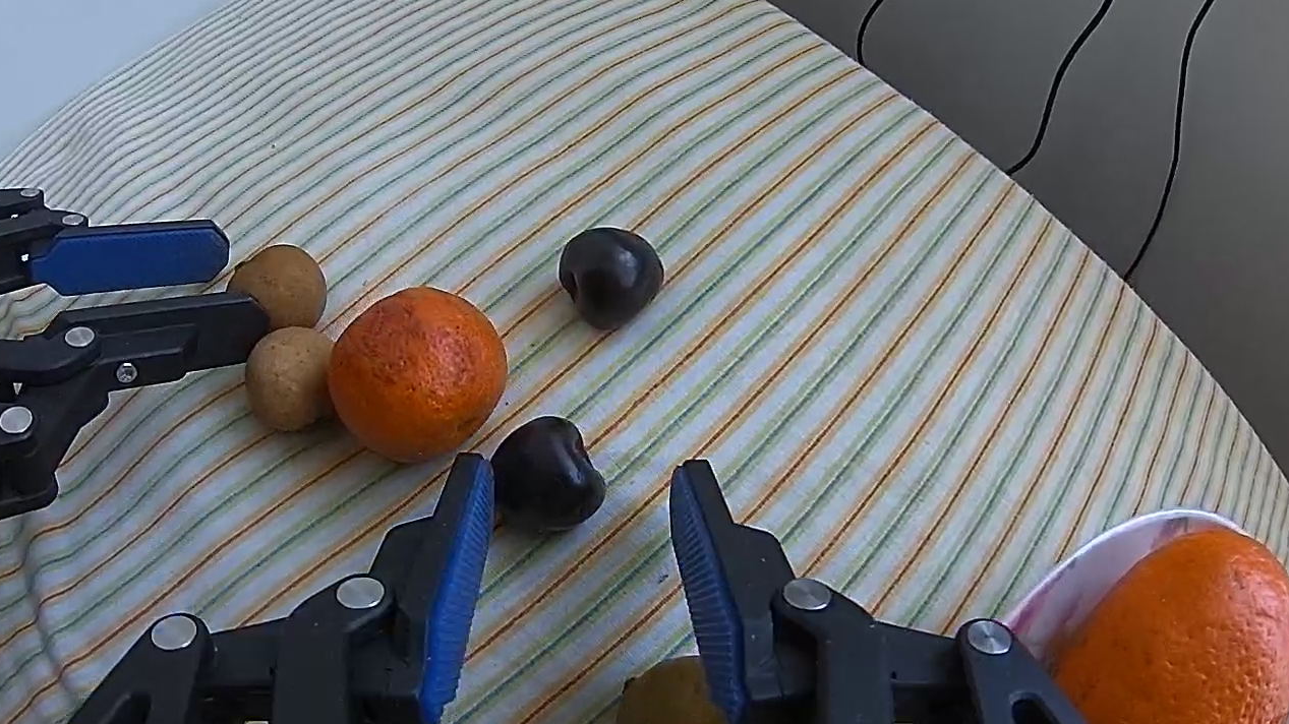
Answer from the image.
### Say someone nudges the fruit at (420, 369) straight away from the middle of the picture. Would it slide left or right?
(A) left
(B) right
A

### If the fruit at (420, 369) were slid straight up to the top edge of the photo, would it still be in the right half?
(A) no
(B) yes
A

